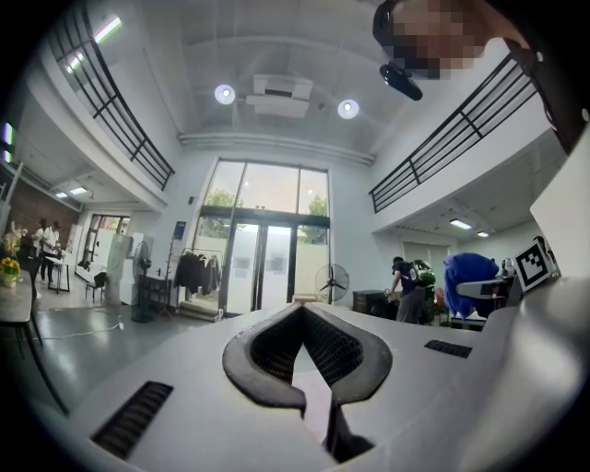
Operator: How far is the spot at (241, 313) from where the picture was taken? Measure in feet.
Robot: 9.5 ft.
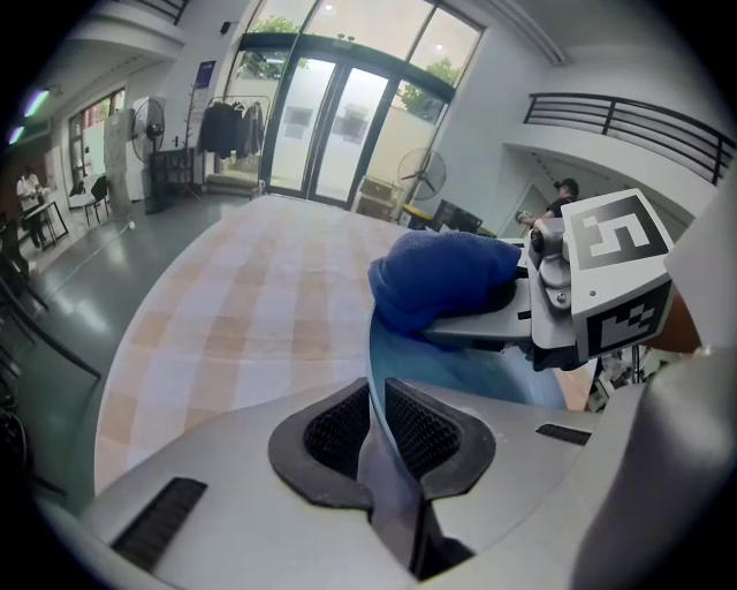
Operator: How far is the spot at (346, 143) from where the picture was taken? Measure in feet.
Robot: 7.5 ft.
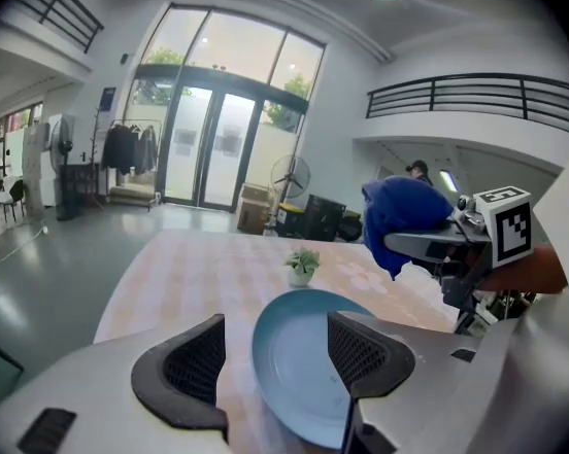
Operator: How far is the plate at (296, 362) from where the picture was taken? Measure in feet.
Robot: 0.5 ft.
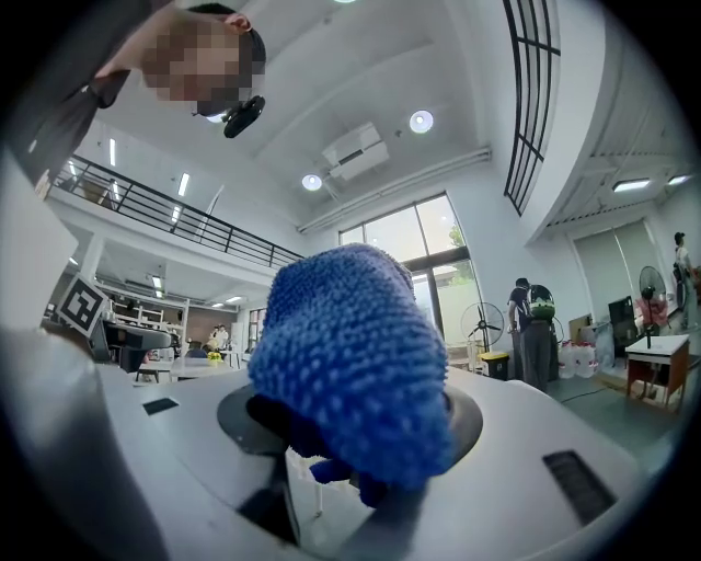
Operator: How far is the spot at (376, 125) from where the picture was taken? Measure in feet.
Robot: 11.0 ft.
